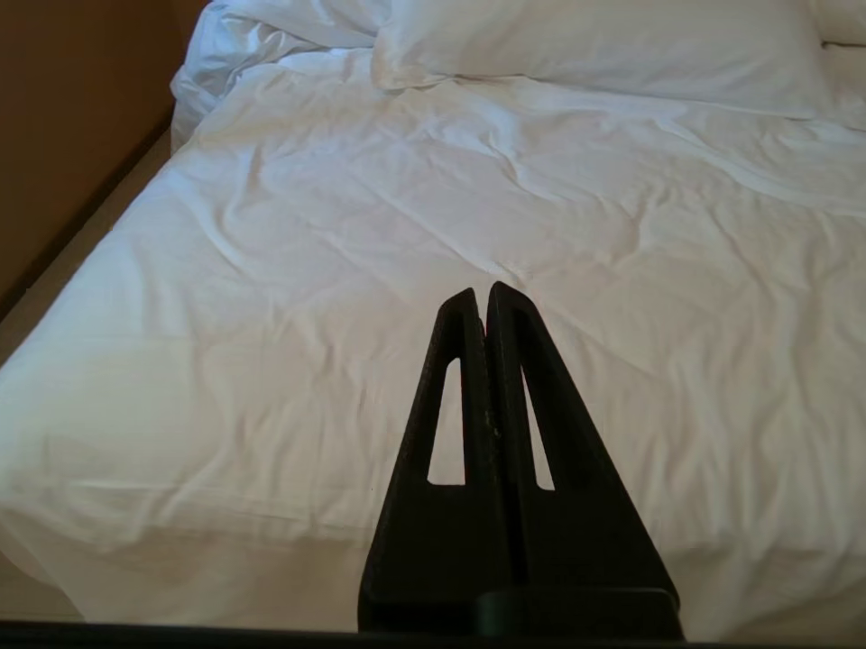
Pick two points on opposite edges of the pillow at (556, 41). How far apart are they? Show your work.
Physical span ≈ 73.1 cm
Edge pixels: (382, 27), (821, 63)
Span in the image = √((821 − 382)² + (63 − 27)²) = 440 px
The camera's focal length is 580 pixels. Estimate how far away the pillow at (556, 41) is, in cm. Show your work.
Depth = focal length × physical span / span in the image = 580 × 73.1 / 440 = 96.4 cm
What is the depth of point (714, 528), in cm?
44.3
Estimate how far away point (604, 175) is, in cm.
78.6
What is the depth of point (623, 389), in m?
0.511
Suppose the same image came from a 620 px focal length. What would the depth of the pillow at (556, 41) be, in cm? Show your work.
Depth = focal length × physical span / span in the image = 620 × 73.1 / 440 = 103.0 cm
